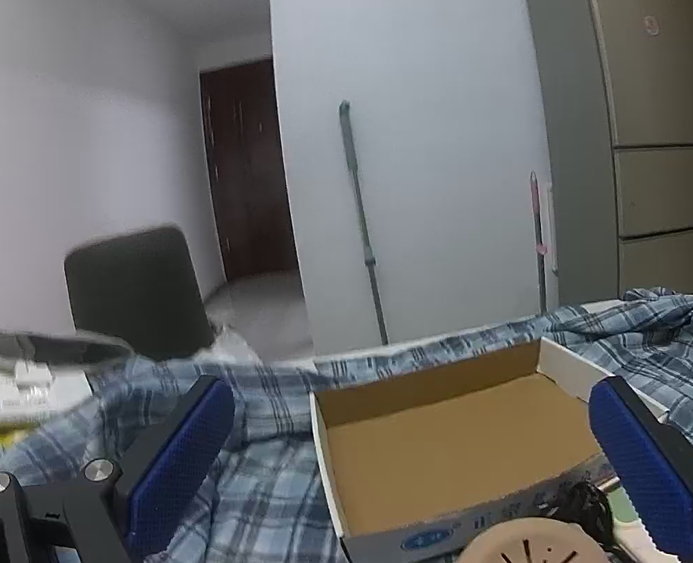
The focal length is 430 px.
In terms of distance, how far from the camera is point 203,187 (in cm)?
393.0

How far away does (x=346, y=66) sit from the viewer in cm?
135.1

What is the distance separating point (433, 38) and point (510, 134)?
445mm

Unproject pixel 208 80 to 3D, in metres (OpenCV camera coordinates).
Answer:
(-1.458, -1.971, 3.818)

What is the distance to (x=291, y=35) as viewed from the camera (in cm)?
132.7

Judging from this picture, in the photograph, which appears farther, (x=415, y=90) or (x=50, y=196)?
(x=50, y=196)

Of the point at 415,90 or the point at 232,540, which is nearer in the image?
the point at 232,540

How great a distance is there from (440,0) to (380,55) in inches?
12.47

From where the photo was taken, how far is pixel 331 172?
1441 millimetres

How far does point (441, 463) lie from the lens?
31.1 centimetres

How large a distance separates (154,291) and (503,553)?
1.03 meters

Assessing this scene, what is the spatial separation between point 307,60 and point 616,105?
40.09 inches

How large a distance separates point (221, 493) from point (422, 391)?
20.7 cm

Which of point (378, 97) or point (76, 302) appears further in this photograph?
point (378, 97)

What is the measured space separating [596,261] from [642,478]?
1.30 m

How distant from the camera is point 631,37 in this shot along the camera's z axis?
0.81m

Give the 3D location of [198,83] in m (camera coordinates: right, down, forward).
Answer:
(-1.566, -1.943, 3.808)

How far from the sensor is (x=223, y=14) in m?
3.06

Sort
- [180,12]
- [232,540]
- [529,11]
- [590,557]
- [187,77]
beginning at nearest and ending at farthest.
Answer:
[590,557]
[232,540]
[529,11]
[180,12]
[187,77]

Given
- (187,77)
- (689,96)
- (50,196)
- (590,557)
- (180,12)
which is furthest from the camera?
(187,77)

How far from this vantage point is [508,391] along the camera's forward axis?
388 millimetres

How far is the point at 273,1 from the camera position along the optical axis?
4.238 ft

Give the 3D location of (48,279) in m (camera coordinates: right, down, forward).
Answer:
(-1.442, 0.016, 1.686)
